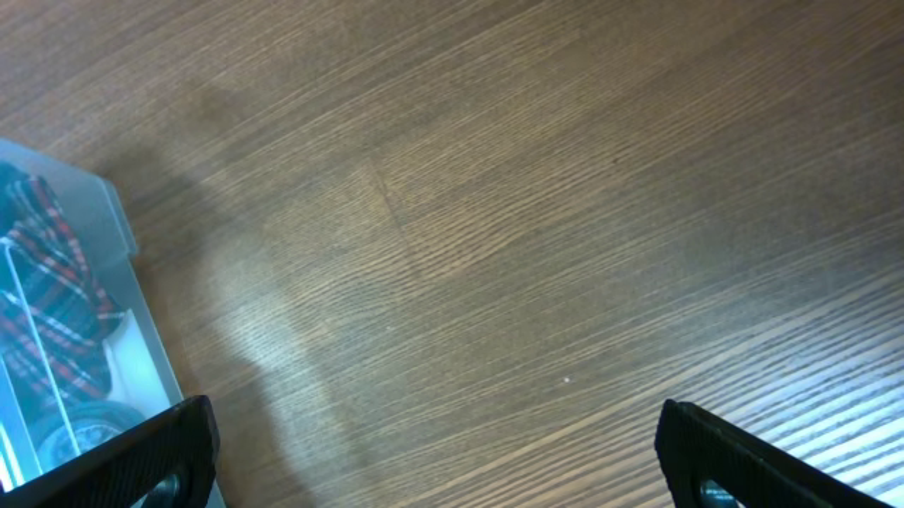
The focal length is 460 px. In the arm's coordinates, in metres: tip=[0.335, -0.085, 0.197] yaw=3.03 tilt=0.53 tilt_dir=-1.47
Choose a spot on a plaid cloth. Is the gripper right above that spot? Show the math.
Plaid cloth: pixel (76, 312)
Going straight down, the gripper lands at: (488, 333)
Gap right in the image: about -0.250 m
Gap up in the image: about 0.013 m
Image right, in the arm's axes = (cos(yaw), sin(yaw)) = (cos(3.03), sin(3.03)) = (-0.994, 0.111)
Image up, in the arm's axes = (-sin(yaw), cos(yaw)) = (-0.111, -0.994)
Move = gap right * image right + gap up * image up = -0.250 * (-0.994, 0.111) + 0.013 * (-0.111, -0.994) = (0.247, -0.041) m
Target = tip + move = (0.335, -0.085) + (0.247, -0.041) = (0.582, -0.126) m
Distance to move = sqrt(0.247^2 + (-0.041)^2) = 0.250 m
Lined up (within 0.02 m)? 0.250 >= 0.02, so no
